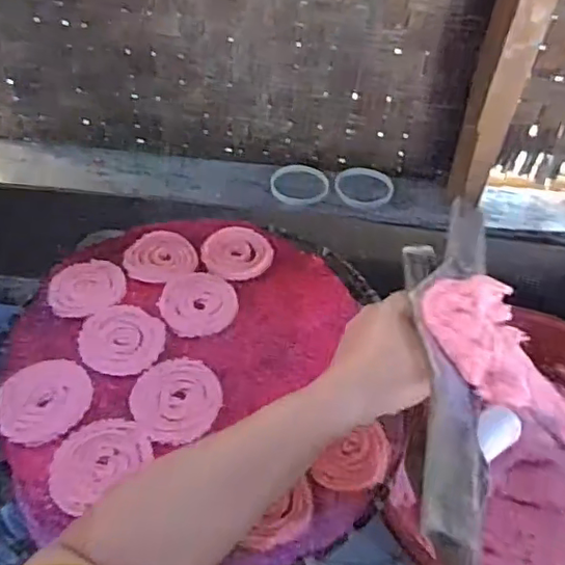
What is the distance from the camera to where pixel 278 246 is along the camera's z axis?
69.2 cm

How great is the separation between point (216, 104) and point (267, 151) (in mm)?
113

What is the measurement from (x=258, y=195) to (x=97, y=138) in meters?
0.28

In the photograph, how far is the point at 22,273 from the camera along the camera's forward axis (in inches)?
36.55

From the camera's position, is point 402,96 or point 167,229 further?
point 402,96

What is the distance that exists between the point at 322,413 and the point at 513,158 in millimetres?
726

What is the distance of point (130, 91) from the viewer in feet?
2.98

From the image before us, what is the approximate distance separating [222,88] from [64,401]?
52.5 cm

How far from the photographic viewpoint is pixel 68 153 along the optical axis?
97.5 cm

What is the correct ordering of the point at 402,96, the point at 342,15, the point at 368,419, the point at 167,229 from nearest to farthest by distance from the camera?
the point at 368,419 < the point at 167,229 < the point at 342,15 < the point at 402,96

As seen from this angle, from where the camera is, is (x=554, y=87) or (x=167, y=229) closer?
(x=167, y=229)

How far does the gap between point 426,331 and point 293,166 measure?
658 mm

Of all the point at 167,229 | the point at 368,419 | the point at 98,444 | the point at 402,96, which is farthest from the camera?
the point at 402,96

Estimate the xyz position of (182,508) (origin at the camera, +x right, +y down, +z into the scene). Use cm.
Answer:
(-6.2, 13.9, 38.1)

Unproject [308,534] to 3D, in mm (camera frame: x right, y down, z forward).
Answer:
(21, 198, 486)

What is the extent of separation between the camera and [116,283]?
64.2cm

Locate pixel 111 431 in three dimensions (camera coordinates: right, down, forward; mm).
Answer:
(-146, 127, 526)

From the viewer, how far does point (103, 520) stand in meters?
0.37

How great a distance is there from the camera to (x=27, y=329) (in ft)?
1.97

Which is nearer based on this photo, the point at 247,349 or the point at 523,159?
the point at 247,349

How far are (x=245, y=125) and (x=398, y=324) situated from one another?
61.5 centimetres

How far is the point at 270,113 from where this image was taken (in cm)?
90.8

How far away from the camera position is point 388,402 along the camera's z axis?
1.239ft
